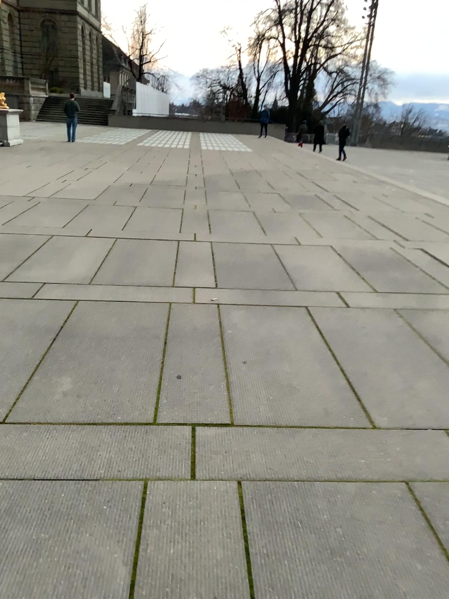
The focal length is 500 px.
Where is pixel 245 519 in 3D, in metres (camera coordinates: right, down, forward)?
(0.09, 0.88, 1.93)

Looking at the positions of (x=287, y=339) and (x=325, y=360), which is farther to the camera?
(x=287, y=339)

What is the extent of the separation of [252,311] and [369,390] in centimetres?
128

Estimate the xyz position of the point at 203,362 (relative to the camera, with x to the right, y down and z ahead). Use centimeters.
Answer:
(-13, 44, 309)

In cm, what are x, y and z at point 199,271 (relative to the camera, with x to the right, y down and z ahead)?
(-24, -21, 473)

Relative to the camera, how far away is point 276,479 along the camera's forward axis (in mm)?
2150

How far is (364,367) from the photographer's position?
3.14 meters

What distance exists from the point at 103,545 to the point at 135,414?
82 centimetres

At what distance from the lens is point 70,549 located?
175 centimetres

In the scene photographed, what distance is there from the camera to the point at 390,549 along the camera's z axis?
1.82 m

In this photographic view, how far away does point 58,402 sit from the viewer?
261cm

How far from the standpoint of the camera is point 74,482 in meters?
2.07

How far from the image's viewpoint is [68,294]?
4.04 meters

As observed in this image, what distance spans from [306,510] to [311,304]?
2.31m

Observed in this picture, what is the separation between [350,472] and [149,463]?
897mm

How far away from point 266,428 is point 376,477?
0.57m

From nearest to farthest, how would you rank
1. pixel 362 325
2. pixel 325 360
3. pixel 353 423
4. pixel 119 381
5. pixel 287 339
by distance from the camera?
1. pixel 353 423
2. pixel 119 381
3. pixel 325 360
4. pixel 287 339
5. pixel 362 325

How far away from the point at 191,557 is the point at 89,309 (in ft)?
7.82

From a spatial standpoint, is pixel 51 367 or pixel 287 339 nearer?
pixel 51 367

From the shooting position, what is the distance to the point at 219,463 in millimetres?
2227

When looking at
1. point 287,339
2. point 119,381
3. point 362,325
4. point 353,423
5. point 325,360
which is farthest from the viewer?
point 362,325

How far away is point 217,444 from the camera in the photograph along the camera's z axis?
235cm

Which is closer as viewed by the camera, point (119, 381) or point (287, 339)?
point (119, 381)
